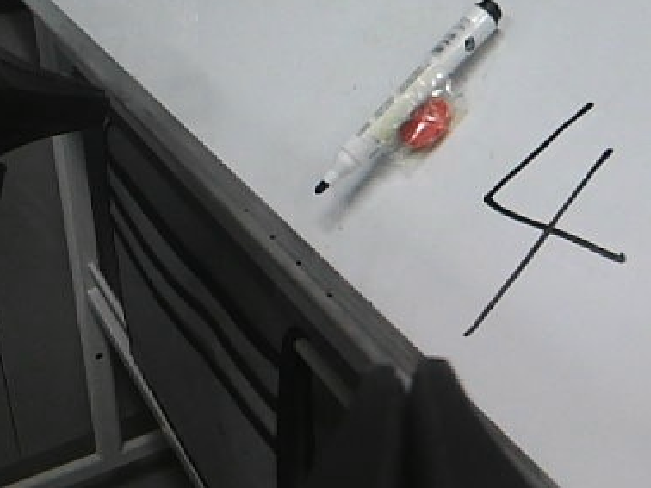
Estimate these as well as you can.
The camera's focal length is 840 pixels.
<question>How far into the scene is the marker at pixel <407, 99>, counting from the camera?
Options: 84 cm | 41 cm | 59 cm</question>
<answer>41 cm</answer>
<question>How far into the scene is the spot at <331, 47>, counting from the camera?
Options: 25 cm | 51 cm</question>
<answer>51 cm</answer>
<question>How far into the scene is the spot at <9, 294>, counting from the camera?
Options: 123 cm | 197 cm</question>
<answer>123 cm</answer>
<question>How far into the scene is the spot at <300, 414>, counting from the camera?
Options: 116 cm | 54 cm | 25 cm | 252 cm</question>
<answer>54 cm</answer>
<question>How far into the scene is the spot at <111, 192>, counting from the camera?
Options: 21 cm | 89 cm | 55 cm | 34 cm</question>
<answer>89 cm</answer>
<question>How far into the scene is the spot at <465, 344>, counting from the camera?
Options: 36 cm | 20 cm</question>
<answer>36 cm</answer>
